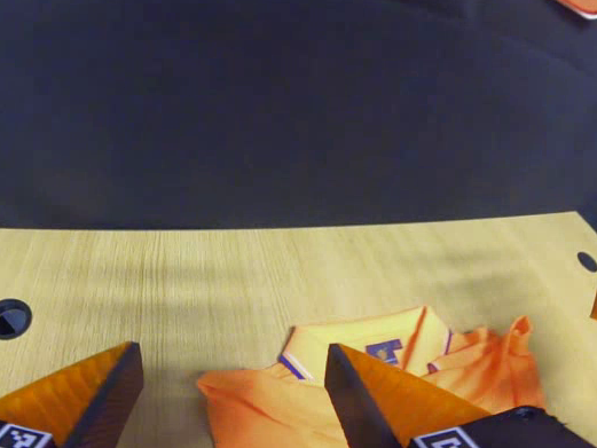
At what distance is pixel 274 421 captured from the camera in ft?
0.850

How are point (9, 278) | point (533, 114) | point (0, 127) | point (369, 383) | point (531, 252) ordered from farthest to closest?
1. point (531, 252)
2. point (533, 114)
3. point (9, 278)
4. point (0, 127)
5. point (369, 383)

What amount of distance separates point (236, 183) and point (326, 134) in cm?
10.8

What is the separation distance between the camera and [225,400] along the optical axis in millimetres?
269

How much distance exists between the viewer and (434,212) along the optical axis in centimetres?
50.4

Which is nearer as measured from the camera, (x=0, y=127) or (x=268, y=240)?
(x=0, y=127)

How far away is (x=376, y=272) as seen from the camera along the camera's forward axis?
0.433 m

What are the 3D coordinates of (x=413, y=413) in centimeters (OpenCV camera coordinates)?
(3.8, 6.5, 9.5)

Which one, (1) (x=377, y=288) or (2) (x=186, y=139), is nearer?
(2) (x=186, y=139)

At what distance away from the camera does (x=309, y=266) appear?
425 millimetres

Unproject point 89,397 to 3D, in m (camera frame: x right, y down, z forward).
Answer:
(-0.062, 0.064, 0.090)

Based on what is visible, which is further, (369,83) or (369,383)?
(369,83)

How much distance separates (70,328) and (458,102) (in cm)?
47.7

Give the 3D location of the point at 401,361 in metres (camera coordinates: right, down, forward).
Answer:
(0.104, 0.150, 0.325)

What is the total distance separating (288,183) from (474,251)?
0.305 metres

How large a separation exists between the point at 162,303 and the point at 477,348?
335mm

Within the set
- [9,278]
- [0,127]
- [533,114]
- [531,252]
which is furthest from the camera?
[531,252]

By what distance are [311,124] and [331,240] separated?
0.599ft

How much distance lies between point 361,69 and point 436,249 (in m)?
0.297

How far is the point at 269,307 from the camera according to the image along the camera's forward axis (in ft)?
1.203

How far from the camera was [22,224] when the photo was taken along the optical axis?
341 mm

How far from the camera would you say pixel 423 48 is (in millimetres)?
298

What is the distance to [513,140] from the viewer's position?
41.5cm
